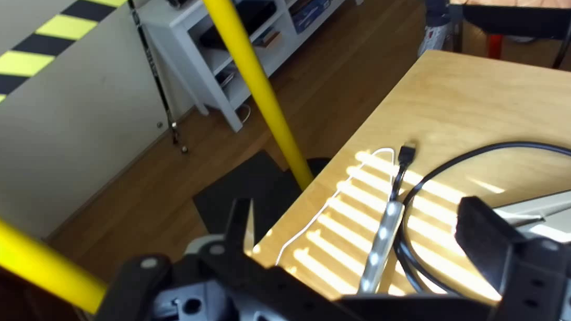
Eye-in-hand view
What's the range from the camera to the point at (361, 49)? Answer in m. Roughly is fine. 2.01 m
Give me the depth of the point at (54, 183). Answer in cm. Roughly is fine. 181 cm
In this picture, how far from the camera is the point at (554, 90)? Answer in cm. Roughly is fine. 51 cm
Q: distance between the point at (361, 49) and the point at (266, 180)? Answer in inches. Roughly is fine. 35 in
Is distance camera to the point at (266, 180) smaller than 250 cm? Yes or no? yes
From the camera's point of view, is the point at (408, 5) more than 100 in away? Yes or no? no
